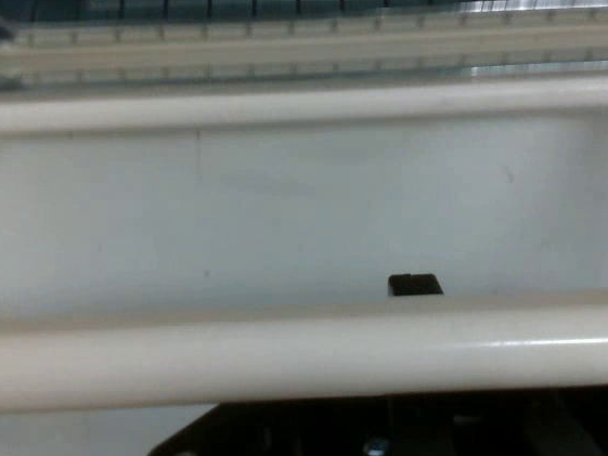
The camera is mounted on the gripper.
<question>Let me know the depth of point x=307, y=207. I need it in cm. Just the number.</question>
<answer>36.5</answer>
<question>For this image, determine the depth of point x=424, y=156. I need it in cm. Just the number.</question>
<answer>38.0</answer>
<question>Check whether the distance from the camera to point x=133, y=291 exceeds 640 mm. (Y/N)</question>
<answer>N.</answer>
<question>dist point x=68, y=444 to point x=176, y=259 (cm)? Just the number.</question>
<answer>10.3</answer>
